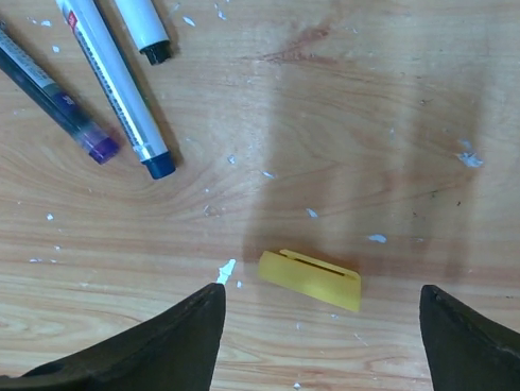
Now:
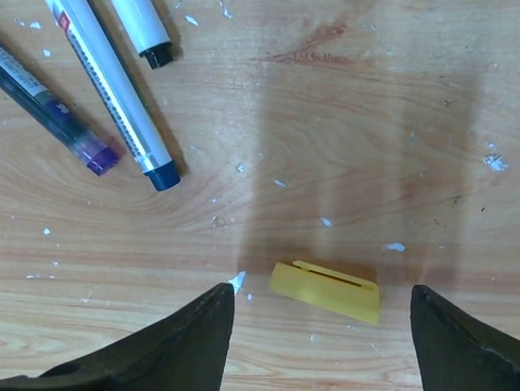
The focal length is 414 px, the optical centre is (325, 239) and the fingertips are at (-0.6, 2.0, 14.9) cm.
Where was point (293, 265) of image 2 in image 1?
[280, 254]
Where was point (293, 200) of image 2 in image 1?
[280, 191]
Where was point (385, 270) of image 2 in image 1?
[368, 260]
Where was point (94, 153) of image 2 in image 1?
[96, 142]
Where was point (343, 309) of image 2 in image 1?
[327, 298]
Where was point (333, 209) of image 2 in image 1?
[318, 201]
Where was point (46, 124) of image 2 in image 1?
[52, 115]
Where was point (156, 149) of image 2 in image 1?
[153, 140]
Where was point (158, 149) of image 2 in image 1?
[155, 140]
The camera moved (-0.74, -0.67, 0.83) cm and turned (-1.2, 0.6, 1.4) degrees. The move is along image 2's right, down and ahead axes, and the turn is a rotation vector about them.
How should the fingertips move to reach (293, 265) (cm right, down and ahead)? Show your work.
In image 1: (280, 254)
Lens distortion: small
Corrected for the turn = (280, 254) rotated by (1.2, -0.6, -1.4) degrees = (276, 246)
Shift in y = 246 - 265 = -19 px
Pixels from centre = 246 - 239 = 7 px
Depth = (focal length * move down - pixels from centre * move ahead) / shift = (414 * (-0.67) - 7 * 0.83) / (-19) = (-277.38 - 5.81) / (-19) = -283.19 / (-19) = 14.9 cm
Right of the camera = (x - centre x) * depth / focal length = (293 - 325) * 14.9 / 414 = -1.2 cm
Down from the camera = (y - centre y) * depth / focal length = (265 - 239) * 14.9 / 414 = 0.9 cm
Offset = (right, down, depth) - fingertips = (-1.2, 0.9, 14.9) - (-0.6, 2.0, 14.9) = (-0.6, -1.1, 0.0) cm
Between the fingers? maybe
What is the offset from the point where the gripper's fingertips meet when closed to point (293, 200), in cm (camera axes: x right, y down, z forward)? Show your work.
In image 1: (280, 191)
Lens distortion: small
Corrected for the turn = (280, 191) rotated by (1.2, -0.6, -1.4) degrees = (274, 183)
Shift in x = 274 - 293 = -19 px
Pixels from centre = 274 - 325 = -51 px
Depth = (focal length * move right - pixels from centre * move ahead) / shift = (414 * (-0.74) - (-51) * 0.83) / (-19) = (-306.36 - (-42.33)) / (-19) = -264.03 / (-19) = 13.9 cm
Right of the camera = (x - centre x) * depth / focal length = (293 - 325) * 13.9 / 414 = -1.1 cm
Down from the camera = (y - centre y) * depth / focal length = (200 - 239) * 13.9 / 414 = -1.3 cm
Offset = (right, down, depth) - fingertips = (-1.1, -1.3, 13.9) - (-0.6, 2.0, 14.9) = (-0.5, -3.3, -1.0) cm
Between the fingers? no
